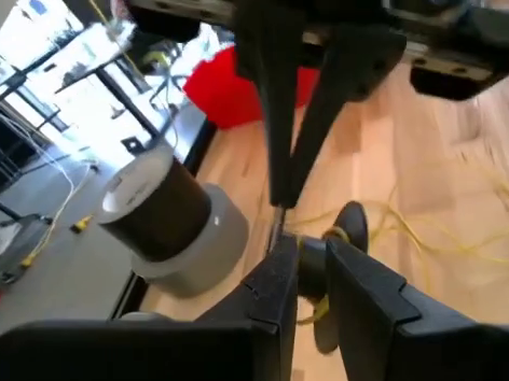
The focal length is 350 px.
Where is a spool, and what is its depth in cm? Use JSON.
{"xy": [176, 220], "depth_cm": 35.9}
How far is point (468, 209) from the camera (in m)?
0.305
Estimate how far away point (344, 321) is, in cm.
8.2
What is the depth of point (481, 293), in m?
0.254
